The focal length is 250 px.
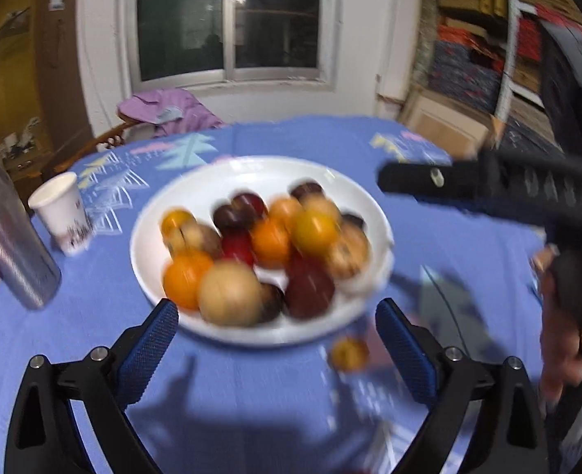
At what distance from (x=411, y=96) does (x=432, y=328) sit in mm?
1588

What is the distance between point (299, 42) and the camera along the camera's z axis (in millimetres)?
1130

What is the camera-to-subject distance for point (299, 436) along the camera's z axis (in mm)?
131

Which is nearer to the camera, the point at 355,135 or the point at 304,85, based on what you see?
the point at 355,135

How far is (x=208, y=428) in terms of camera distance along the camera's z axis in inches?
5.06

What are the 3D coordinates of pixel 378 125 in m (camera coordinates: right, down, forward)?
(0.228, -0.283, 0.576)

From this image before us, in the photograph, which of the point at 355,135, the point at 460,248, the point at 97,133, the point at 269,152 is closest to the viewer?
the point at 460,248

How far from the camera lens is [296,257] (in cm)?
20.8

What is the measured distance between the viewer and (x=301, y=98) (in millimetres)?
1253

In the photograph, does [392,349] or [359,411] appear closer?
[392,349]

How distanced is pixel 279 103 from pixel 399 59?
81.5 centimetres

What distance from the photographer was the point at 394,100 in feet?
4.366

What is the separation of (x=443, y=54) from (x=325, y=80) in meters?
0.818

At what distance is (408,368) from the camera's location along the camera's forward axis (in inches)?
3.05

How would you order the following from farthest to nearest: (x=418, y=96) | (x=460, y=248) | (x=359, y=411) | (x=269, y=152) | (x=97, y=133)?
(x=418, y=96) > (x=97, y=133) > (x=269, y=152) > (x=460, y=248) > (x=359, y=411)

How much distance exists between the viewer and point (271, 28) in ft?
3.393

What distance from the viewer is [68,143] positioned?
2.374 ft

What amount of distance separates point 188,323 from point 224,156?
31.7 centimetres

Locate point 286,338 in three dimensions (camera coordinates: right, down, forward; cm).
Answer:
(-0.2, 6.5, 15.1)

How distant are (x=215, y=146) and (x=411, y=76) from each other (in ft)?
4.906

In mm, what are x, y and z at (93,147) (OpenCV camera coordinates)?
(-793, -360, 737)

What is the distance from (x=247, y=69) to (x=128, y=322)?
4.603 feet

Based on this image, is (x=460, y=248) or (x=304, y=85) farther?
(x=304, y=85)
